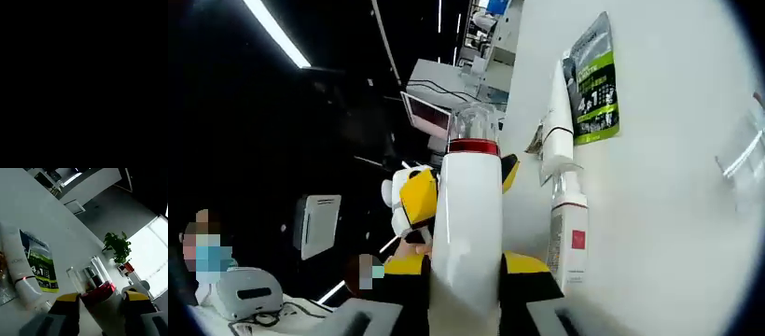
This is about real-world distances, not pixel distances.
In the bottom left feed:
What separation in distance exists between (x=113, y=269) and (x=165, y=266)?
1.904 m

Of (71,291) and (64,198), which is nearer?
(71,291)

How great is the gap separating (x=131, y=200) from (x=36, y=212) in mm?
3331

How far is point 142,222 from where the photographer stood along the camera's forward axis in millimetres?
2300

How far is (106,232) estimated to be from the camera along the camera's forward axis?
2.789 m

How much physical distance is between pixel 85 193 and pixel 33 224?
280.3 cm

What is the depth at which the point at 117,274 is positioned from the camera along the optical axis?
904 mm

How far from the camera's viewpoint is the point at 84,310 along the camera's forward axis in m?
0.219

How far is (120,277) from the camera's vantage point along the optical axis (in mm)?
930

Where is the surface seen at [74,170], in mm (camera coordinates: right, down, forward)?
(-878, -4837, 4187)

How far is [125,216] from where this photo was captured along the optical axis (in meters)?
2.603

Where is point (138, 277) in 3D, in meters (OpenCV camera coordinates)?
(1.331, 0.672, 2.040)

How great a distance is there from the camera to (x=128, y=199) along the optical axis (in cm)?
270.1

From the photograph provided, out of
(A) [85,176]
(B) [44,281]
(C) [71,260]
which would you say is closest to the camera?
(B) [44,281]

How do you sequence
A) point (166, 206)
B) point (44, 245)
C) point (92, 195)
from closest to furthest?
1. point (44, 245)
2. point (166, 206)
3. point (92, 195)

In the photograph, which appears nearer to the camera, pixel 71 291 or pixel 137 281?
pixel 71 291

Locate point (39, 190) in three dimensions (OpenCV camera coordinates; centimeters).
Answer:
(-35.6, -43.0, 53.7)

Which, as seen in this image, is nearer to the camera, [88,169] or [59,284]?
[59,284]

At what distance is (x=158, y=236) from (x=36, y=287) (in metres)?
2.819

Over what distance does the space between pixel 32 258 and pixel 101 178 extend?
120.51 inches

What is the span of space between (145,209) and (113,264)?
8.069ft

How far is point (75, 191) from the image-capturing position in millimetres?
2374

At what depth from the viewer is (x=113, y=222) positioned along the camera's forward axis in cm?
275.9
